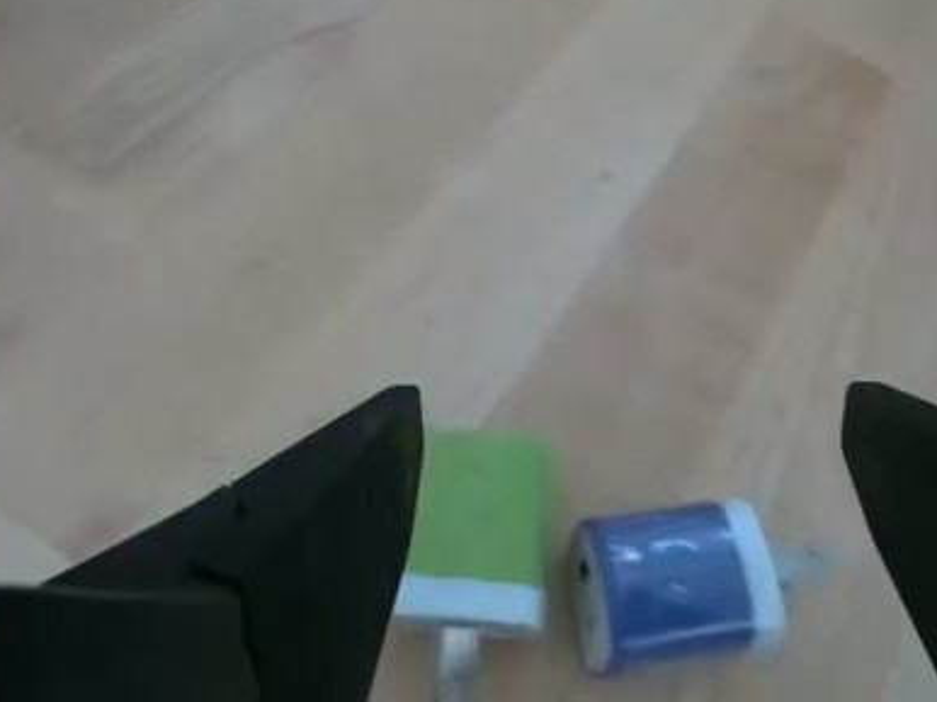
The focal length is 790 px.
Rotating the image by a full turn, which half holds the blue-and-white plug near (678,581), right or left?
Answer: right
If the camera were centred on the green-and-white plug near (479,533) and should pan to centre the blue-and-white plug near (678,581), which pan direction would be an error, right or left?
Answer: left
